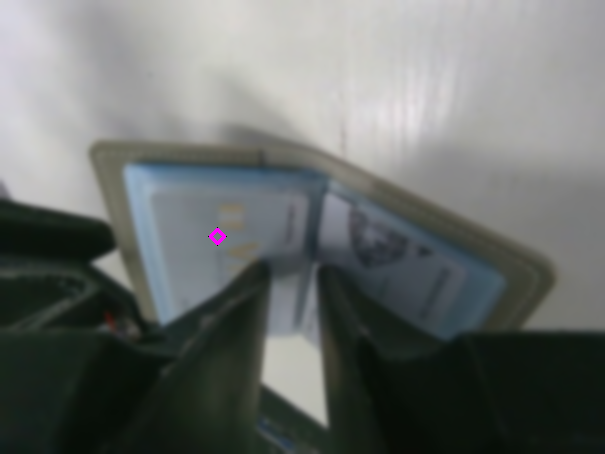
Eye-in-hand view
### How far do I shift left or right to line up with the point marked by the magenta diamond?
2.8 cm left

